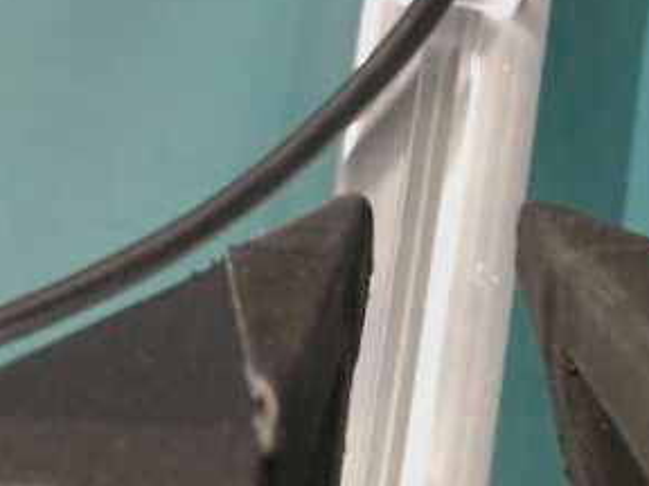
Operator: Camera distance of the surface at <591, 140> (meters)?
Robot: 0.250 m
Operator: From this vantage point, how far off is the surface at <32, 167> (meters)?
Robot: 0.248 m
Operator: distance camera the surface at <113, 419>
(in meters)
Robot: 0.081 m
